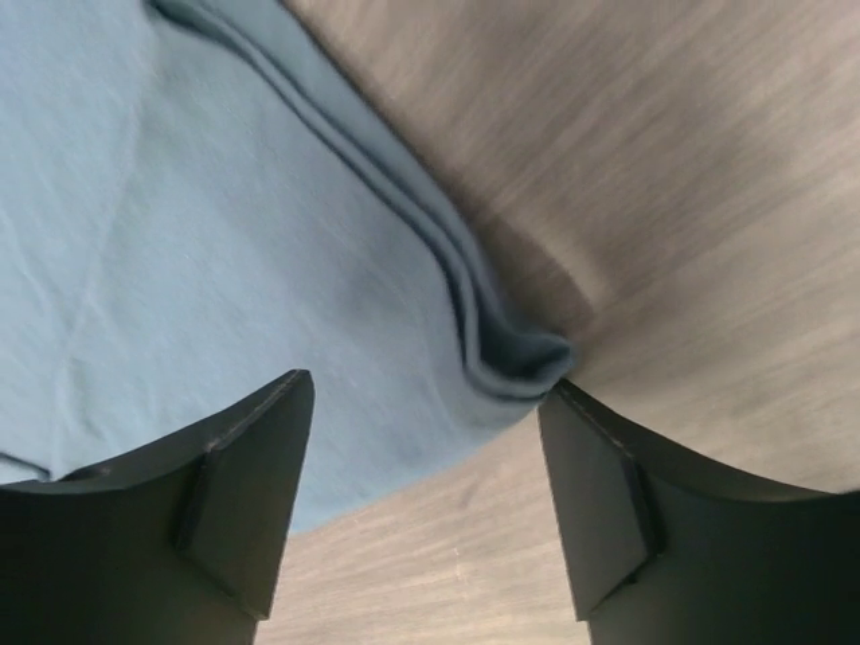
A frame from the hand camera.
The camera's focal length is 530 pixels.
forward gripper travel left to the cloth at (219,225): 5 centimeters
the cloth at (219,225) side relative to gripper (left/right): left
